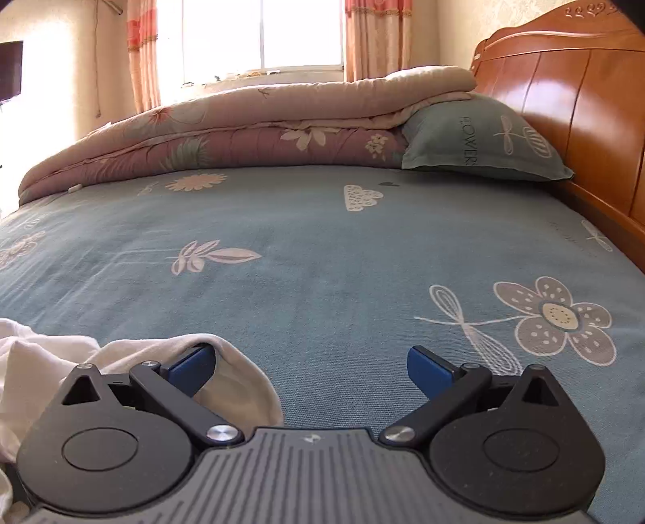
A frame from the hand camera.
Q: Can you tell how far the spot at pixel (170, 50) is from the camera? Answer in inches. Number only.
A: 70.2
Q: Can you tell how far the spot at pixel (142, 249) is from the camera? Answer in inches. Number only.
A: 14.9
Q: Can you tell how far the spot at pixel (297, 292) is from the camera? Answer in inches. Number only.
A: 11.2
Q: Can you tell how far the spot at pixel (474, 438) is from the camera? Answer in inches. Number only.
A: 2.0
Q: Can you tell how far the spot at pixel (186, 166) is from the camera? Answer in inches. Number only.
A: 30.1
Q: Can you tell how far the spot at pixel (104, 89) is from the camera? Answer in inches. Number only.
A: 68.7
